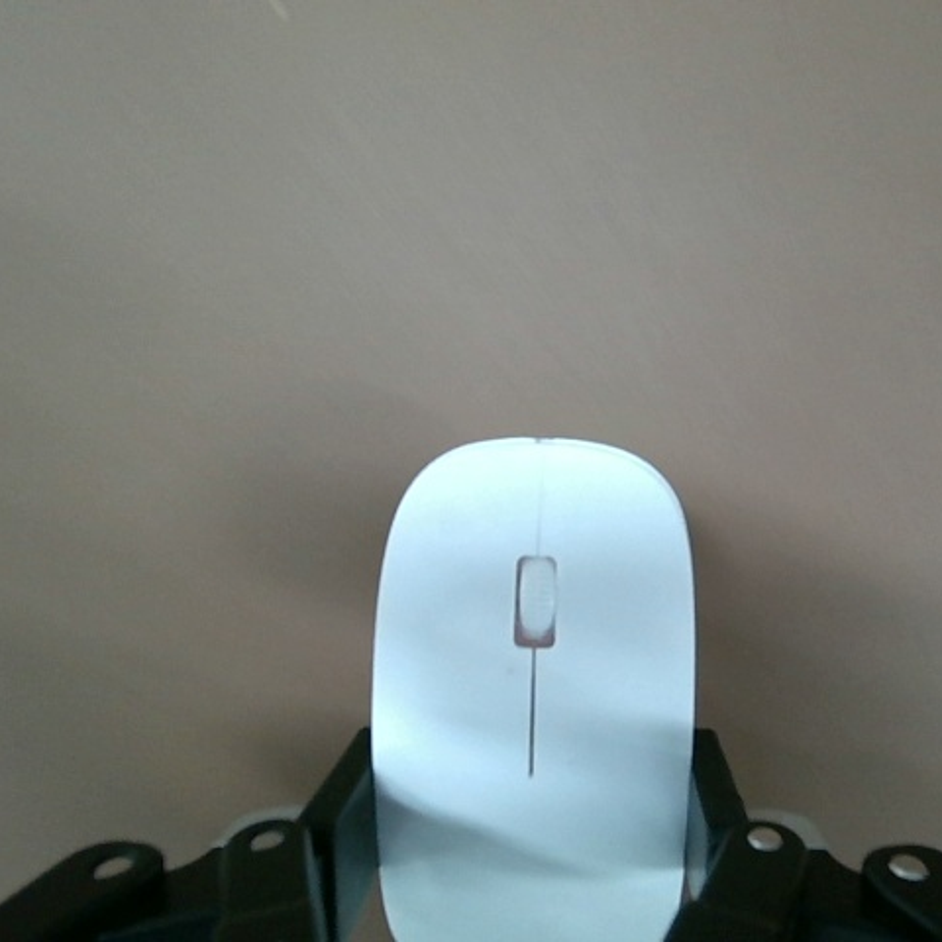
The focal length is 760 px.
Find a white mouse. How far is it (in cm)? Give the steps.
Location: (534, 656)
Endpoints: (373, 689), (693, 689)
Size in the image = 693 - 373 = 320 px
Physical size ≈ 5.7 cm
Depth = focal length * physical size / size in the image = 760 * 5.7 / 320 = 13.5 cm
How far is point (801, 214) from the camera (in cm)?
19.1
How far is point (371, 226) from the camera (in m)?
0.19
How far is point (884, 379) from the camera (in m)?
0.20
